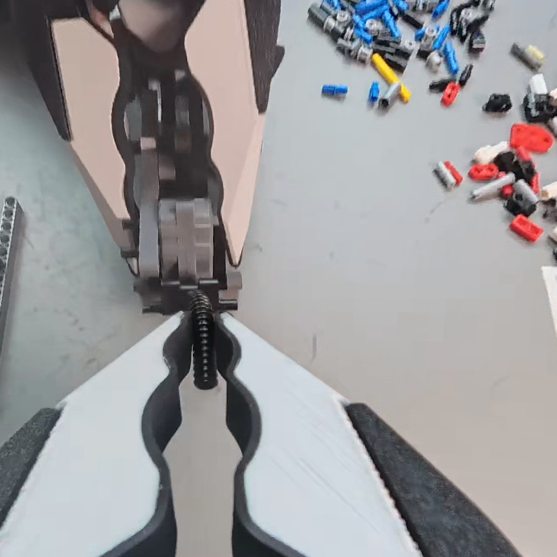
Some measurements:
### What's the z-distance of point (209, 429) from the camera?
20.9cm

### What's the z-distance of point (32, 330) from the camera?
21.7cm

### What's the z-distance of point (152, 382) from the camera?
9.6cm

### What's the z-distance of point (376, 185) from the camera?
29.8cm

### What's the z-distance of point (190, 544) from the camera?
18.1cm

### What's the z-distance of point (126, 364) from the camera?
10.2cm

